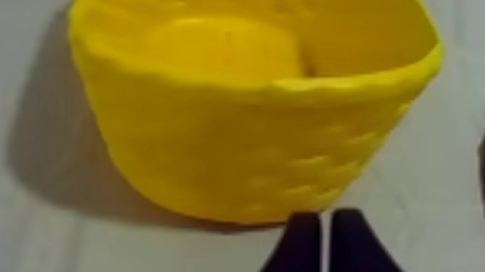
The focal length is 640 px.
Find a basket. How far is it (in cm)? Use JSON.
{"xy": [258, 49], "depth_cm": 48.0}
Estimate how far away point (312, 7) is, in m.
0.488
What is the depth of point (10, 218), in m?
0.320
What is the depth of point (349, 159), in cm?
32.6
